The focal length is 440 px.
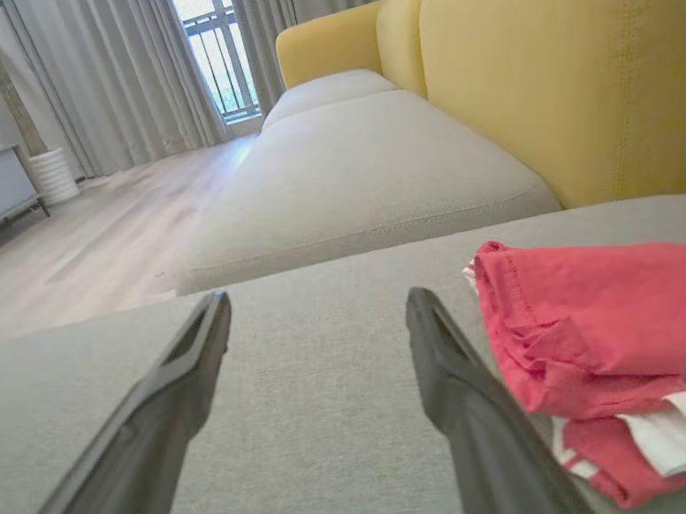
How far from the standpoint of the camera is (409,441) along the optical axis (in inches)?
8.58

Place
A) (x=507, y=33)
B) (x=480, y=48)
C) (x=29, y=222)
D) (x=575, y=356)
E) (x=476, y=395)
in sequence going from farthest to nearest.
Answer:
1. (x=29, y=222)
2. (x=480, y=48)
3. (x=507, y=33)
4. (x=575, y=356)
5. (x=476, y=395)

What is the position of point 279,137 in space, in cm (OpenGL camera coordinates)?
(-16.9, 31.8, -115.5)

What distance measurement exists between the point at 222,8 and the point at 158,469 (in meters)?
3.95

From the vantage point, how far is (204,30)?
134.97 inches

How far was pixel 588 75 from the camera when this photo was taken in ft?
1.70

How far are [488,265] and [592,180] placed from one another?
37.5 cm

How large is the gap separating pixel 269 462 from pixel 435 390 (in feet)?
0.55

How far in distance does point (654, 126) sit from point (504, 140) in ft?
1.04

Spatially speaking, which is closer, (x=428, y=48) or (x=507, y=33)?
(x=507, y=33)

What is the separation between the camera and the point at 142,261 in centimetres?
160.5

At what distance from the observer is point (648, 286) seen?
0.24 meters

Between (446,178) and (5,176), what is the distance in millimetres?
2809

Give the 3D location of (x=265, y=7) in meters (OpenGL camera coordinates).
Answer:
(-0.579, 1.862, -3.241)

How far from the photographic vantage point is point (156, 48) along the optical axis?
3327mm

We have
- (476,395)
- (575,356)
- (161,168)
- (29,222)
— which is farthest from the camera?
(161,168)

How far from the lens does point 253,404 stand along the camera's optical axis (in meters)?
0.26

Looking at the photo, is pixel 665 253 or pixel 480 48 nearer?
pixel 665 253

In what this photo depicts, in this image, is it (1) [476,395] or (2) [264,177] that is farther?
(2) [264,177]

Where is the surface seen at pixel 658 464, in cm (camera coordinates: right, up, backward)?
(12.3, -8.1, -17.1)

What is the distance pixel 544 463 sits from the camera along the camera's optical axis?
6.5 cm

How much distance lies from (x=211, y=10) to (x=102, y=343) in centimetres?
370.5

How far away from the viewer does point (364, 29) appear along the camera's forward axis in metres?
2.49
